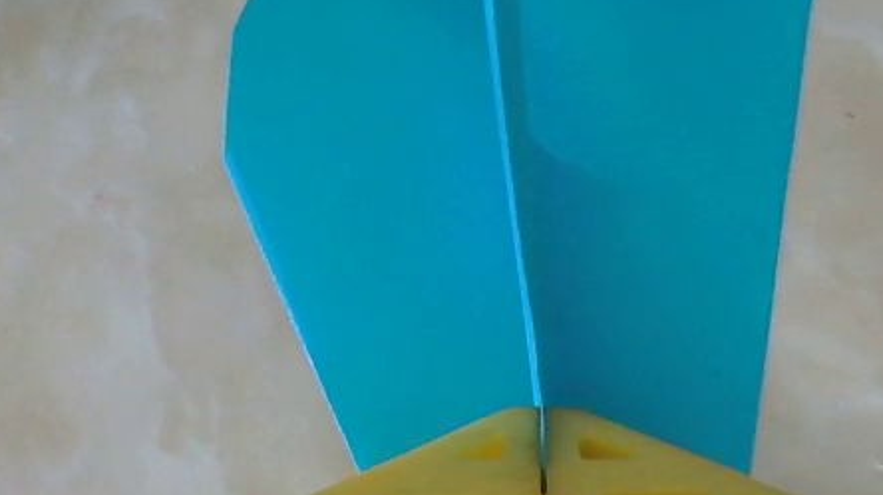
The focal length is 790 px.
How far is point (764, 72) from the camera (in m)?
0.125
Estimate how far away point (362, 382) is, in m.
0.112
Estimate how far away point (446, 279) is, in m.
0.116
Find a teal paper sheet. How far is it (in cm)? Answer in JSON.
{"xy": [557, 241], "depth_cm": 11.6}
